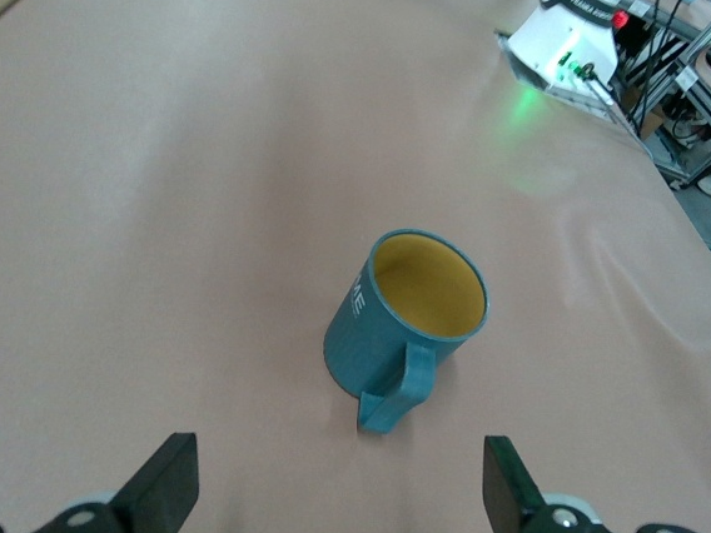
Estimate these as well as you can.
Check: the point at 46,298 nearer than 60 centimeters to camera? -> yes
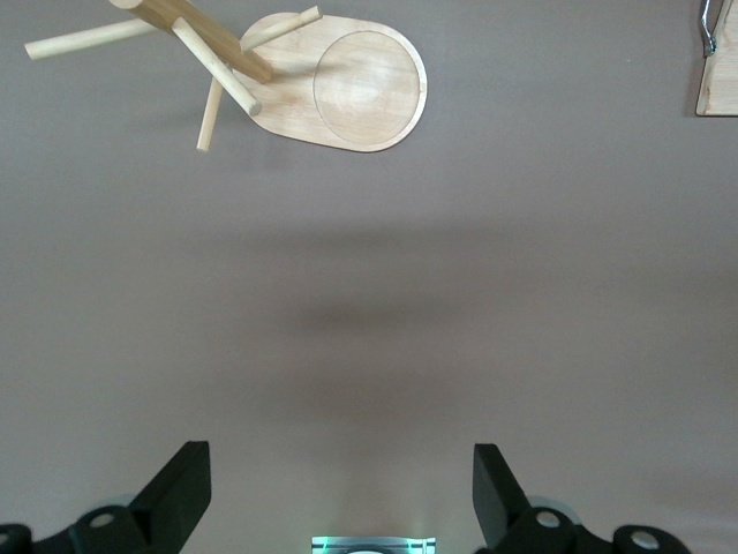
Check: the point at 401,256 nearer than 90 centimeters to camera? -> yes
